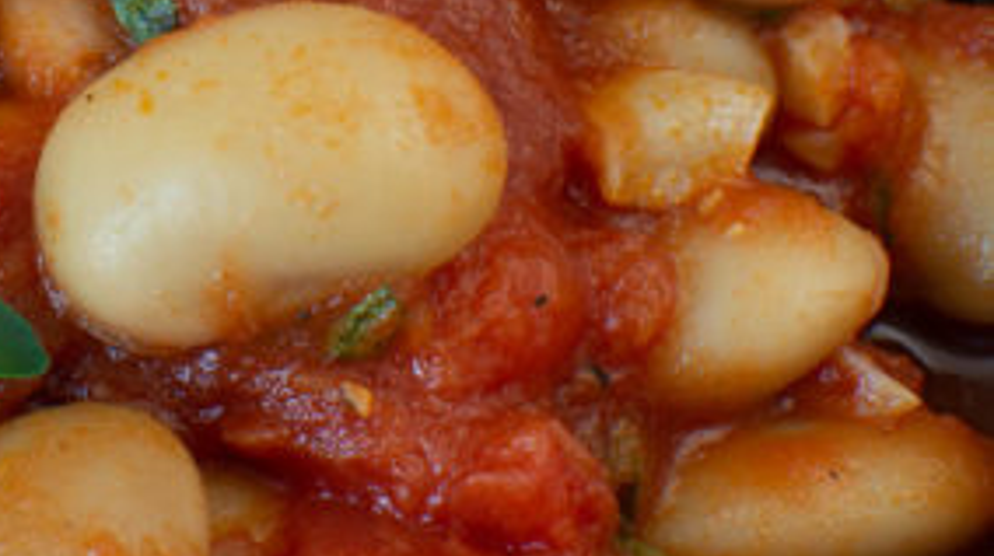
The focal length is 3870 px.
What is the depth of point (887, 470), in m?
0.242
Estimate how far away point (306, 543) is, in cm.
23.7
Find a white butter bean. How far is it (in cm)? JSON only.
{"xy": [264, 173], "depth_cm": 22.9}
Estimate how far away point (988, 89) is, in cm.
25.9
